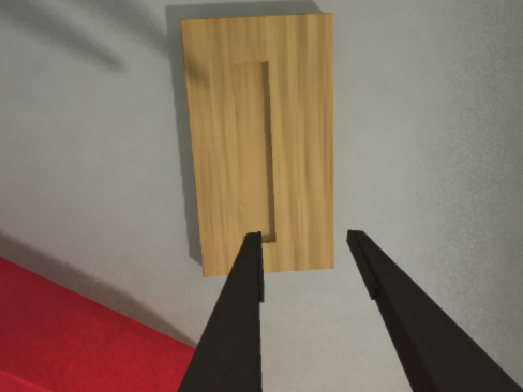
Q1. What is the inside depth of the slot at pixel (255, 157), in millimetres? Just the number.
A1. 4

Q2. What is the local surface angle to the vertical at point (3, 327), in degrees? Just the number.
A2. 0

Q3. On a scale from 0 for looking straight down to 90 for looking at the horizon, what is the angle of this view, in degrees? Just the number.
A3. 14

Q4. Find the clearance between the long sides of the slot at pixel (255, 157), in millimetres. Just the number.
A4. 18

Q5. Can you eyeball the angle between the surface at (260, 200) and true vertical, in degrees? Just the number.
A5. 90

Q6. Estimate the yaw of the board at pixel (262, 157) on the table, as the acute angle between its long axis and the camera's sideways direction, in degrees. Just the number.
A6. 87

